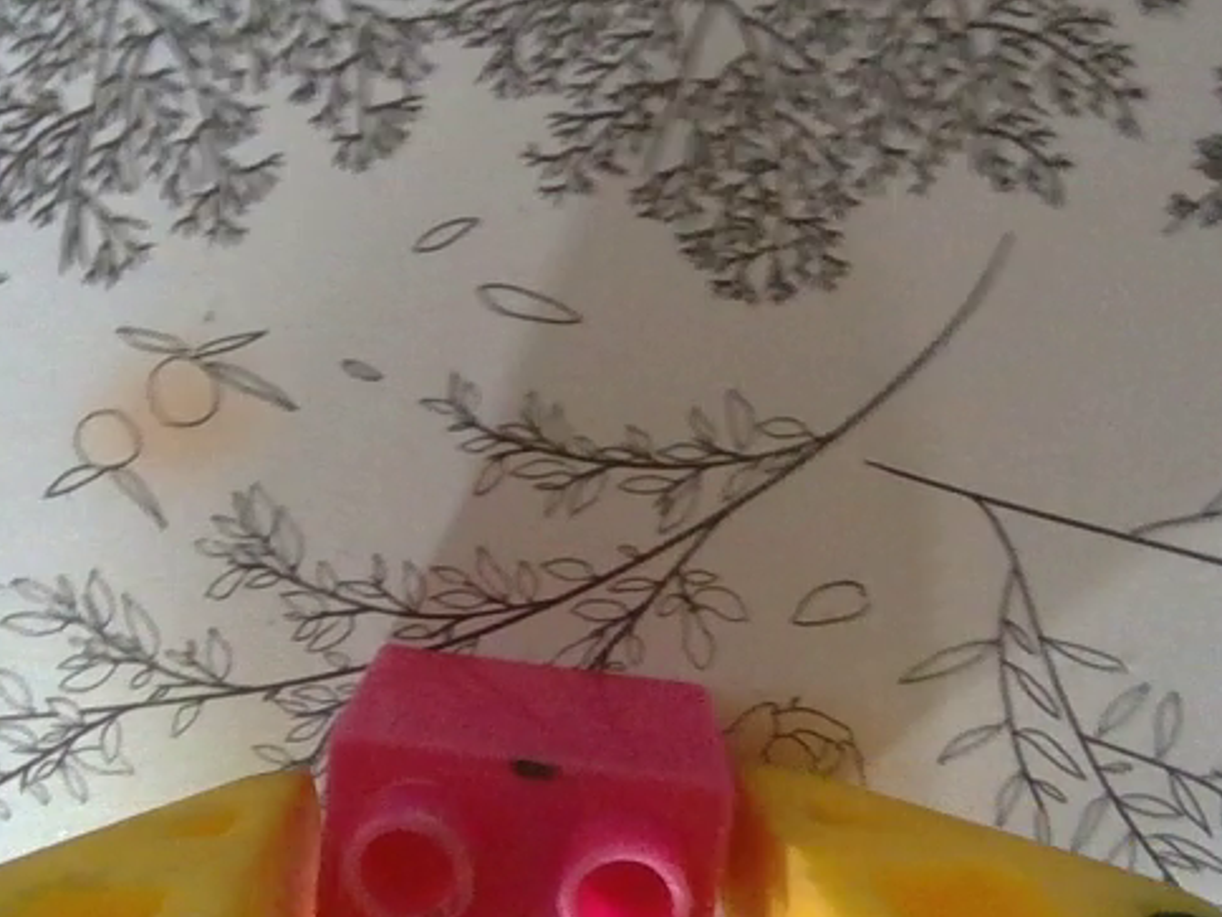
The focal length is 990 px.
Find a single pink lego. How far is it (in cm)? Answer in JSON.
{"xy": [528, 809], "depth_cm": 7.3}
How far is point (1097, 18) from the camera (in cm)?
8.1
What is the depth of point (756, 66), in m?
0.084
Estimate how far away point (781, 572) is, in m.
0.090
